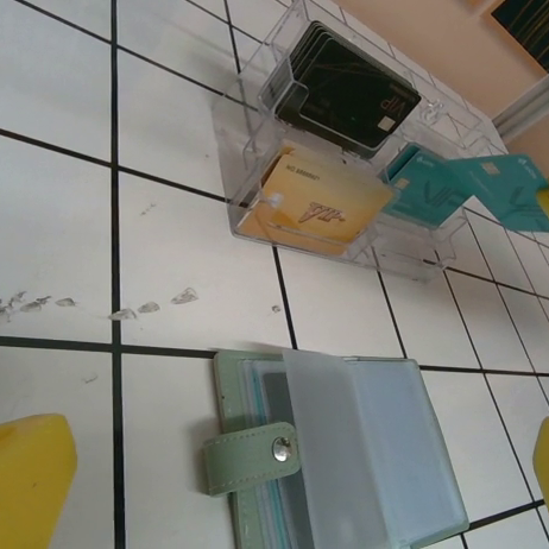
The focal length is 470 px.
Input: Is the teal credit card located at (505, 181) less than 0.55 m from where the fingers end? True or false?
Output: True.
Input: Move the jaws to point at the black VIP card located at (342, 92): how far each way (metres)?
Output: 0.024 to the right, 0.041 up
Input: Along the gripper's pointing direction, would the tan card located at (313, 206) lie beyond a 0.5 m advance? True or false?
Output: False.
Input: Gripper pointing at the tan card located at (313, 206) with under 0.04 m of offset from its axis? True or false?
Output: True.
